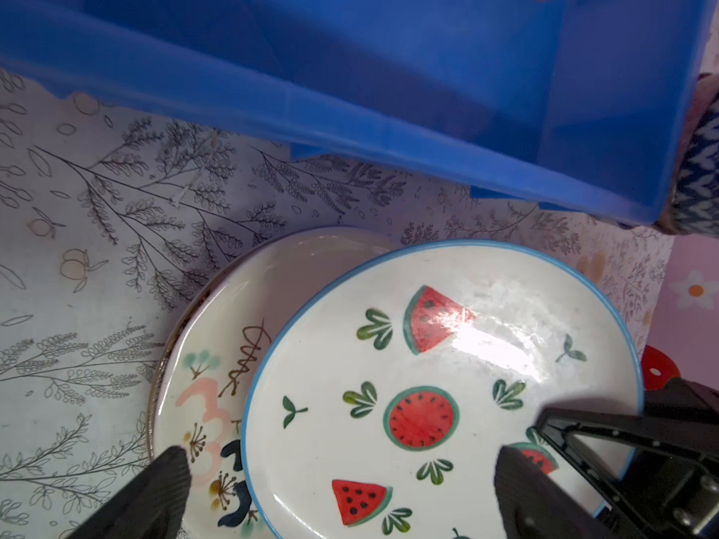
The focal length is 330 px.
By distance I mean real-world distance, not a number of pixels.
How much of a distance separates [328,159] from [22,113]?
141 millimetres

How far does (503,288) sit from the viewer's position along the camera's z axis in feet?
0.533

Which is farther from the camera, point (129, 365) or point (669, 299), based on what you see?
point (669, 299)

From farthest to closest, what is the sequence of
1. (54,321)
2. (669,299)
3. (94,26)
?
(669,299) → (54,321) → (94,26)

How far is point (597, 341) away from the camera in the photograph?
17.6cm

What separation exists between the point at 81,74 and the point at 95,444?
0.572ft

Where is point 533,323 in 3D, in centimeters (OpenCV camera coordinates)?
(8.8, 2.6, 17.3)

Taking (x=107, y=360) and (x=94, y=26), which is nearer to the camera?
(x=94, y=26)

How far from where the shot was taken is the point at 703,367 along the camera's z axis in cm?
57.6

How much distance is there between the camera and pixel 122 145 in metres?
0.151

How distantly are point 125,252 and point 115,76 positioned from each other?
0.111 meters

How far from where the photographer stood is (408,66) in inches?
8.71

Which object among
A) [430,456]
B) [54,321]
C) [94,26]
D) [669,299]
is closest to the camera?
[94,26]

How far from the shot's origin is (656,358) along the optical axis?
24.39 inches

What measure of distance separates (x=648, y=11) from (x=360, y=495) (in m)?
0.372

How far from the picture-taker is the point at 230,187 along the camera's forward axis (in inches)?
7.07

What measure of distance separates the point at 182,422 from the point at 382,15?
24.2cm

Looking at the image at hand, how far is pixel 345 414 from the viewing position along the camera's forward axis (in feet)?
0.579

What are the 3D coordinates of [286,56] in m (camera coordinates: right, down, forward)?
(-0.040, -0.107, 0.178)

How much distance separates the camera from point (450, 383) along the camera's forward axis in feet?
0.591

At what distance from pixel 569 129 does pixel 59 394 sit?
0.393m

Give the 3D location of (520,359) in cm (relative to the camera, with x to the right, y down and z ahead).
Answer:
(8.5, 4.5, 18.0)
